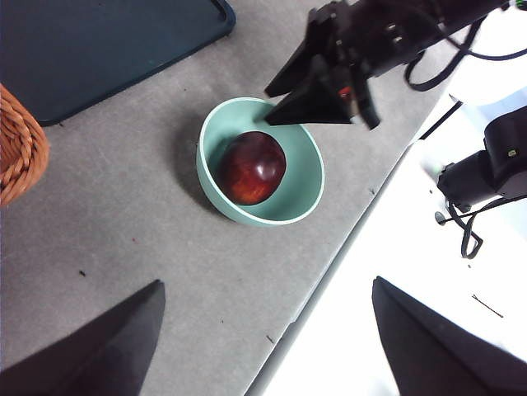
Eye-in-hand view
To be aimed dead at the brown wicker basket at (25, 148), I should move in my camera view up.
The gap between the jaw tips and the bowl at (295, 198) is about 23 cm.
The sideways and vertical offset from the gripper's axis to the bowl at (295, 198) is 2 cm to the right and 5 cm down.
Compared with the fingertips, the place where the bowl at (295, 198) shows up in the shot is higher.
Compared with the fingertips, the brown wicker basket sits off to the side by 15 cm to the left.
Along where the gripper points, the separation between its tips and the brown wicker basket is 12 cm.
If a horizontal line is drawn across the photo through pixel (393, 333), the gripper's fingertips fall above it.
